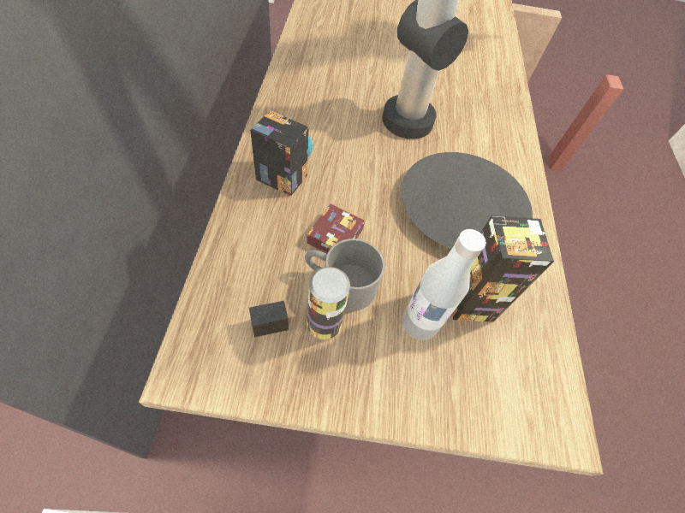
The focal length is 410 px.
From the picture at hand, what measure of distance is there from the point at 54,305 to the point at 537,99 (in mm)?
2543

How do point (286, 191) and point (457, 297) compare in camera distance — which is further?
point (286, 191)

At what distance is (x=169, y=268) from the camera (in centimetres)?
117.5

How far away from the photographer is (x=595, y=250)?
183.5cm

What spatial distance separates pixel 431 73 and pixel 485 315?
1.516ft

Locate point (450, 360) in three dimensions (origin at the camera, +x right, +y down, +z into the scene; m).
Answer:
(0.165, 0.158, 0.630)

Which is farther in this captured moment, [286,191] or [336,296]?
[286,191]

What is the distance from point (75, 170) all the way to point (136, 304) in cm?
40.5

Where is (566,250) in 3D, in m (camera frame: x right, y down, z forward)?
(0.984, -0.028, 1.820)

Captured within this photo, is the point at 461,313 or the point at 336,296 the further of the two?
the point at 461,313

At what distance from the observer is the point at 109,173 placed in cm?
81.1

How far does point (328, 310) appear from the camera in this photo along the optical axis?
0.538 metres

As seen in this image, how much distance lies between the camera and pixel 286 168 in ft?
2.345

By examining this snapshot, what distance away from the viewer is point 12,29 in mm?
542

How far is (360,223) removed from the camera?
718 mm

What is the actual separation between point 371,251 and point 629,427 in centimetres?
136.1

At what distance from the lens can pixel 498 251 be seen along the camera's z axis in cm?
51.8
